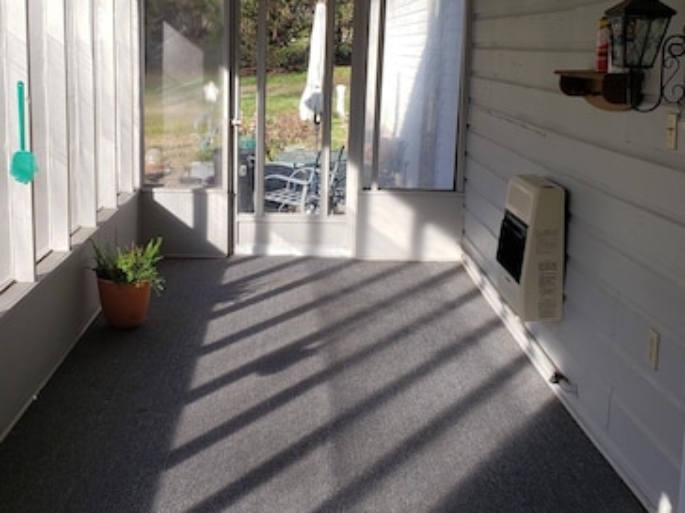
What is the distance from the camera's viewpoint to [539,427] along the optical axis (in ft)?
13.3

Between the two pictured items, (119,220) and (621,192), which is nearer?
(621,192)

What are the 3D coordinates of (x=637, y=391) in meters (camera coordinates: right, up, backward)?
(1.04, -0.48, -3.51)

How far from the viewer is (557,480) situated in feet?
11.7

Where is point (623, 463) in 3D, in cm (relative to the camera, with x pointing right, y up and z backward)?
(102, -76, -361)

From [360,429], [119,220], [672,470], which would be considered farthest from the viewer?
[119,220]

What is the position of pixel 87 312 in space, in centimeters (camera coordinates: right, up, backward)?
(-140, -31, -507)

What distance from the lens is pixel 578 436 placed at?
3979 mm

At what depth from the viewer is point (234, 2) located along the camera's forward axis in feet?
21.5

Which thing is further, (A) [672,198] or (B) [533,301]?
(B) [533,301]

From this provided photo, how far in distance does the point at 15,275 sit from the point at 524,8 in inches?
119

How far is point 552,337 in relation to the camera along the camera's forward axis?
457 centimetres

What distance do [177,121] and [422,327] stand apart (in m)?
2.53

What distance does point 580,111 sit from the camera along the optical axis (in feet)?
13.5

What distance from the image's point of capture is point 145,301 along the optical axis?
16.6 ft

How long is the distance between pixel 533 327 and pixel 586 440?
1036 millimetres

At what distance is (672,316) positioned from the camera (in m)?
3.20

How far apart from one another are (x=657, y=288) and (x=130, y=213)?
3978 mm

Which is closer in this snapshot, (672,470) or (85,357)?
(672,470)

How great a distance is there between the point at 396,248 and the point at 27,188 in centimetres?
347

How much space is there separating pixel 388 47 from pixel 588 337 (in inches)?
127

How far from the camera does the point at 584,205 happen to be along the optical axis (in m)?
4.11

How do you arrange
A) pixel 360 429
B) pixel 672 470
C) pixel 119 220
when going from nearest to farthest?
1. pixel 672 470
2. pixel 360 429
3. pixel 119 220
